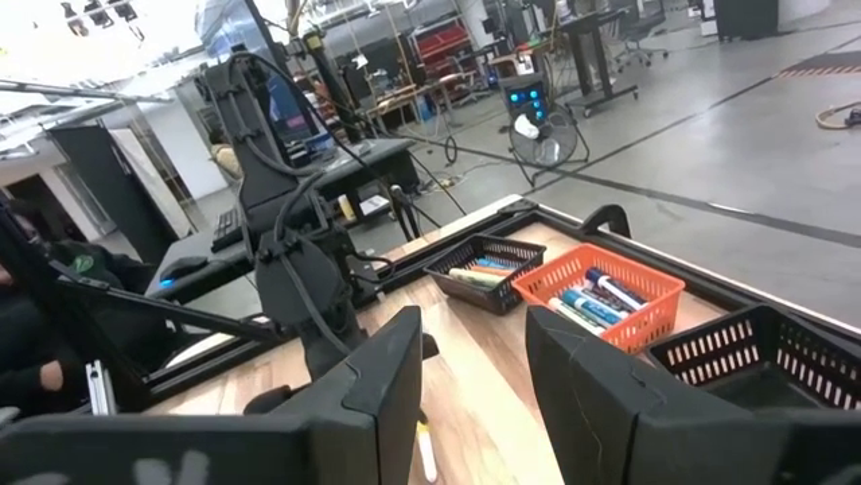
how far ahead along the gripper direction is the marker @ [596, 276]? 372 mm forward.
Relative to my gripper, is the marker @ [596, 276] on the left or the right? I'd say right.
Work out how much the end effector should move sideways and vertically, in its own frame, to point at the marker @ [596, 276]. It's 183 mm right and 161 mm down in the gripper's frame.
